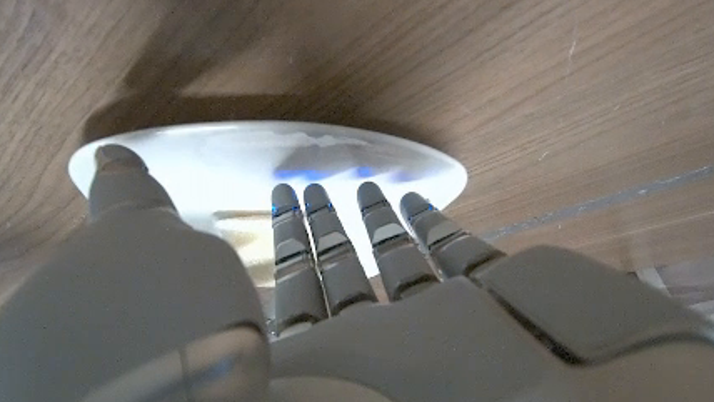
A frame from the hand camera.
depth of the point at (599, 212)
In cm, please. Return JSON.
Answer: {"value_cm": 33.1}
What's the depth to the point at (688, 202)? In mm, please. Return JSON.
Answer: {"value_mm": 331}
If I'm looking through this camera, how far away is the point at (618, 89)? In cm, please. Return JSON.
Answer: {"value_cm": 19.7}
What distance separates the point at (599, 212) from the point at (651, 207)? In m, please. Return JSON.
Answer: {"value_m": 0.039}
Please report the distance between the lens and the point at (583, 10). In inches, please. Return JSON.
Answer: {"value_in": 6.1}
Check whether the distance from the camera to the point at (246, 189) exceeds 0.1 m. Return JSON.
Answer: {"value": true}
